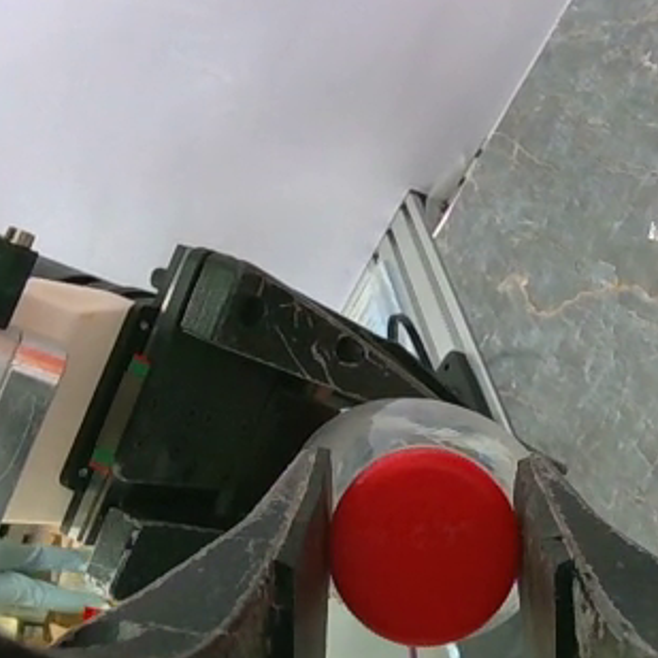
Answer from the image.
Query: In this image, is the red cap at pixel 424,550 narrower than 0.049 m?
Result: Yep
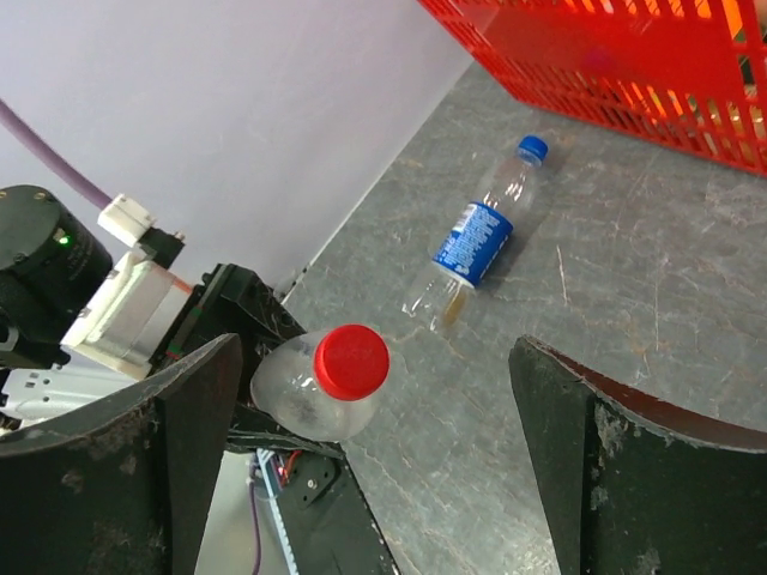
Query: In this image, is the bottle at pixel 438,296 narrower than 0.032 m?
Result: Nope
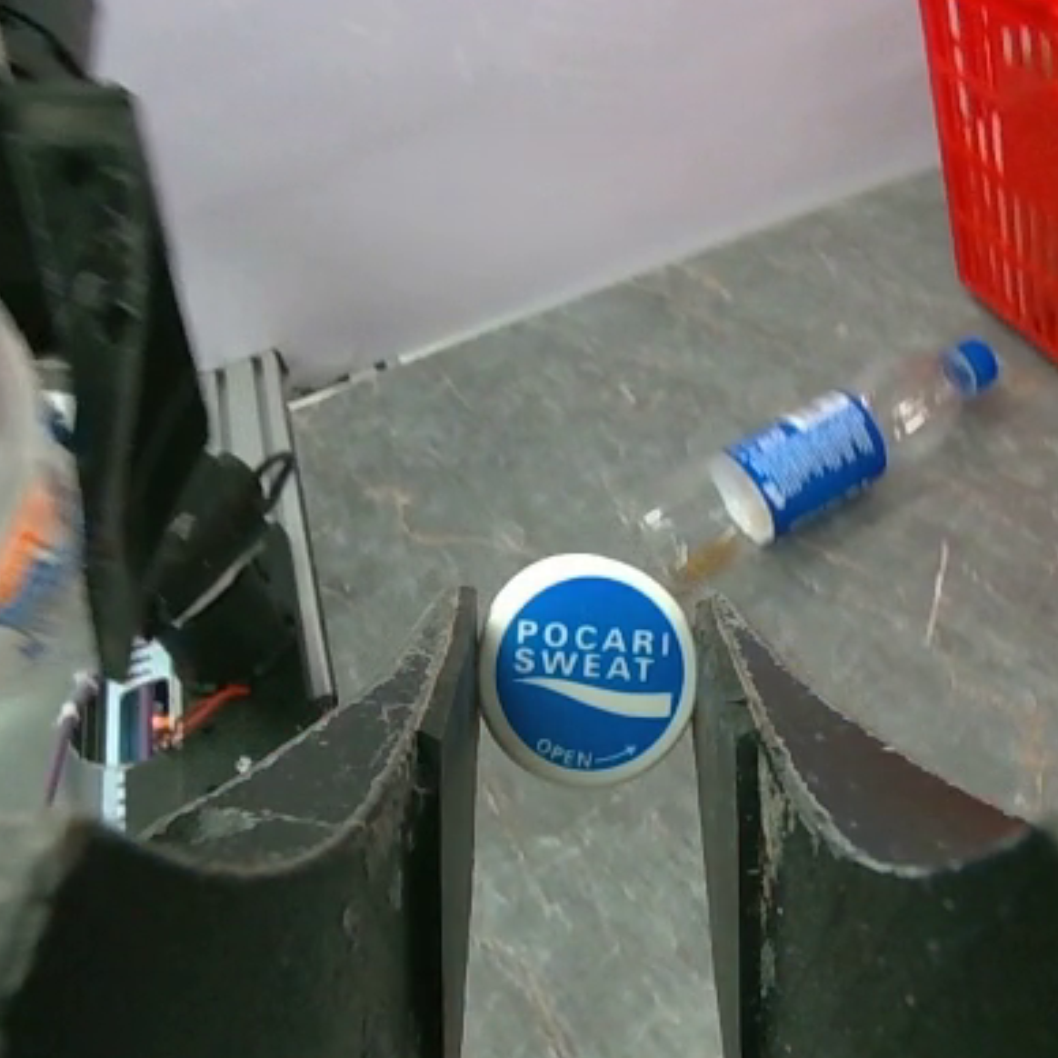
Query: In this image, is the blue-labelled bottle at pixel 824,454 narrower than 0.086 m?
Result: Yep
